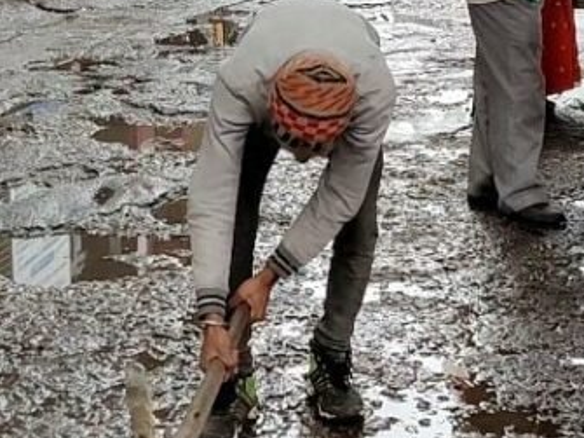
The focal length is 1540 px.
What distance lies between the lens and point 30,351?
4.38m

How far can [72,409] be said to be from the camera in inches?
157

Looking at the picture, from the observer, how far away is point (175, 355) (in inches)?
172

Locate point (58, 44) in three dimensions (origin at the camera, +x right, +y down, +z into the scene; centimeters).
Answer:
(-147, -110, 963)

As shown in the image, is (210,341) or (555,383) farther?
(555,383)

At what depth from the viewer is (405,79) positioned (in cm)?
862

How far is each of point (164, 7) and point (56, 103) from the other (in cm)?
382

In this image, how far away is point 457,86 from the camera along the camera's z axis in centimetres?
840

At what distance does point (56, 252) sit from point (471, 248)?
1.45m

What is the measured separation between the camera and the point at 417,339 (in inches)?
180

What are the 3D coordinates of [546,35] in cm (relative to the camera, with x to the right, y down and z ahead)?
(110, -79, 667)

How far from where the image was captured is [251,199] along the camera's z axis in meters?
3.77

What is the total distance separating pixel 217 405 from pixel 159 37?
642 centimetres

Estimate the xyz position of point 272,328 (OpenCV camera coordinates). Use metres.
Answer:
(-0.06, 0.33, 4.63)

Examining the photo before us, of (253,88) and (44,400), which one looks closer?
(253,88)

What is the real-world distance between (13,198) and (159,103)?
6.16ft

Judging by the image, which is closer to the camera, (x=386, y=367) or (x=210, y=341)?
(x=210, y=341)

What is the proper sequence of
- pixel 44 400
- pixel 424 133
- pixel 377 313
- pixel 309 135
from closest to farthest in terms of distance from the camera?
pixel 309 135 < pixel 44 400 < pixel 377 313 < pixel 424 133

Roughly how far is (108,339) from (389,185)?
2.09 meters

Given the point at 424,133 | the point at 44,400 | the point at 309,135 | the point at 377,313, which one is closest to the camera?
the point at 309,135

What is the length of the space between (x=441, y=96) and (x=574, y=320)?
349cm

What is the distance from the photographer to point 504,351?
4.48 meters

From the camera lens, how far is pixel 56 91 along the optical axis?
8.09m
